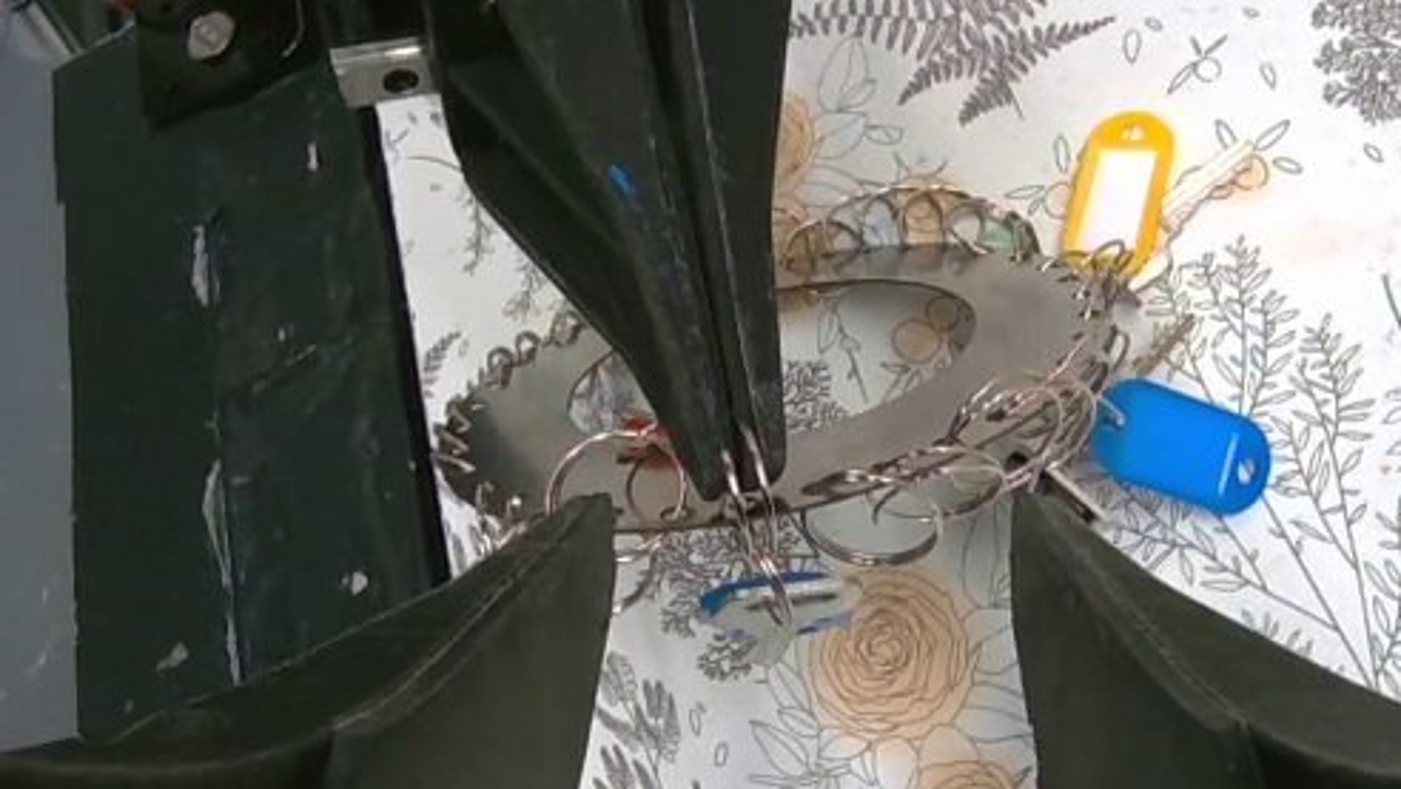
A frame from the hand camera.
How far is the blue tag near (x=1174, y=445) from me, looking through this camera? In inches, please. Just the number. 9.4
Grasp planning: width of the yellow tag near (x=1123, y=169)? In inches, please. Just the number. 0.9
